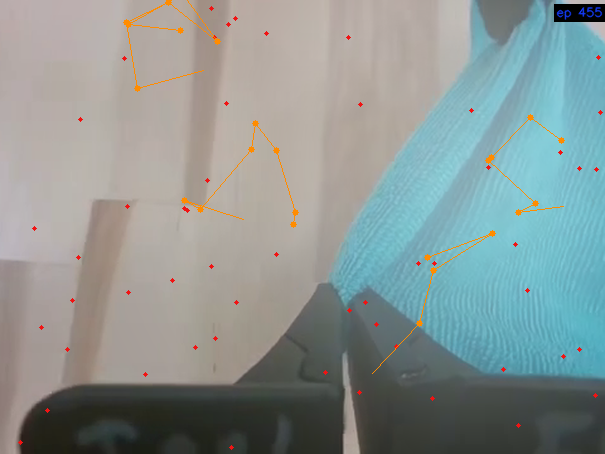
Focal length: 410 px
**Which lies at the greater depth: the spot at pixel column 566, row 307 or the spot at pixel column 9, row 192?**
the spot at pixel column 9, row 192

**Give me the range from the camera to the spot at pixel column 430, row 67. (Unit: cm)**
16.9 cm

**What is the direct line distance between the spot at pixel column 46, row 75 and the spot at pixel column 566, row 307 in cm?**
21.8 cm

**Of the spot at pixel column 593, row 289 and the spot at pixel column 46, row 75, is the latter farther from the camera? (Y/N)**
Y

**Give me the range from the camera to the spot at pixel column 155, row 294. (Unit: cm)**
15.0 cm

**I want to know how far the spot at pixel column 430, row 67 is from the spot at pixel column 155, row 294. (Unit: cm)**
14.2 cm

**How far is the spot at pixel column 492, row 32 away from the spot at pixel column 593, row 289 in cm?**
9.6 cm

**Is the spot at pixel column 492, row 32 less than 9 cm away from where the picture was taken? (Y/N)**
N

